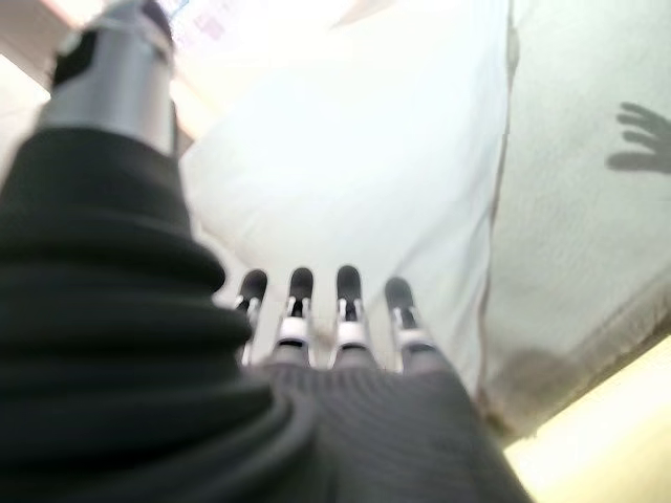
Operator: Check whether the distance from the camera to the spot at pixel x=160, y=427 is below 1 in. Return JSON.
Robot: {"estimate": false}
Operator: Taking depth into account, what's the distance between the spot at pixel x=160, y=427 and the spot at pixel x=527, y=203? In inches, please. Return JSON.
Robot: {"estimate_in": 17.8}
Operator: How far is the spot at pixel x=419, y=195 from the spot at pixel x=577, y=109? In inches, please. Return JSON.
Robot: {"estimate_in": 8.5}
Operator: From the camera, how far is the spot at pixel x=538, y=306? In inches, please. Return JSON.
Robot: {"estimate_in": 14.1}
